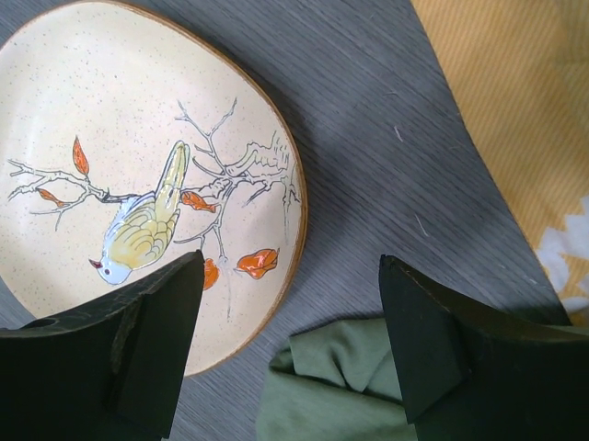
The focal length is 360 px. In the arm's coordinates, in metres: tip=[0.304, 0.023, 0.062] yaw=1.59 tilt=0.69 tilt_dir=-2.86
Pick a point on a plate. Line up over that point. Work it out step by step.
Plate: pixel (145, 153)
Spot straight below the gripper: (299, 249)
Offset right in the image ≈ -0.090 m
Offset up in the image ≈ 0.043 m
Image right, in the arm's axes = (cos(yaw), sin(yaw)) = (cos(1.59), sin(1.59)) = (-0.019, 1.000)
Image up, in the arm's axes = (-sin(yaw), cos(yaw)) = (-1.000, -0.019)
Move = offset right * image right + offset up * image up = -0.090 * (-0.019, 1.000) + 0.043 * (-1.000, -0.019) = (-0.041, -0.091) m
New position = tip + move = (0.304, 0.023) + (-0.041, -0.091) = (0.263, -0.068) m
Distance to move = sqrt((-0.041)^2 + (-0.091)^2) = 0.100 m
Lined up before the move (within 0.02 m)? 0.100 >= 0.02, so no
